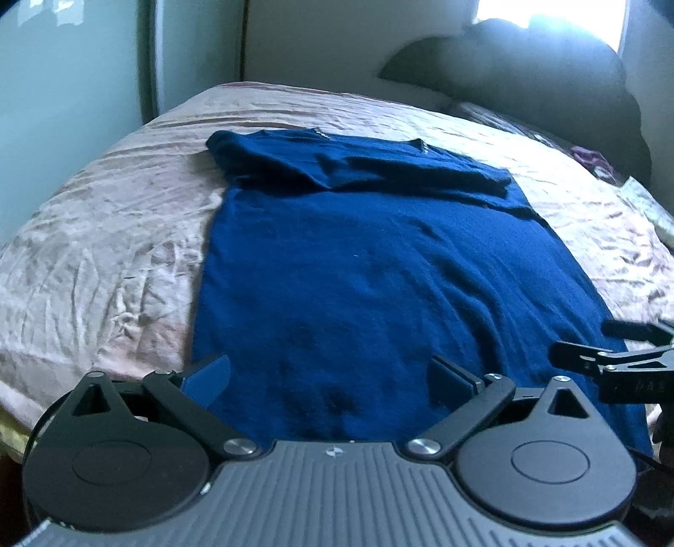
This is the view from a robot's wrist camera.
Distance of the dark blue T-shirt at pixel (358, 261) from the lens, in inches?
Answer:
10 in.
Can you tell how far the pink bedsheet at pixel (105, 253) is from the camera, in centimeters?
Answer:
22 cm.
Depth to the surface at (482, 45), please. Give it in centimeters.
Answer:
114 cm.
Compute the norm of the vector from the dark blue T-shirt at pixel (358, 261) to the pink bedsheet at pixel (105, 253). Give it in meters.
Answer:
0.22 m.
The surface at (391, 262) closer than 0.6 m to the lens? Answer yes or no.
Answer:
Yes.
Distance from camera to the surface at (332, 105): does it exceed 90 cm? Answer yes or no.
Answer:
No.
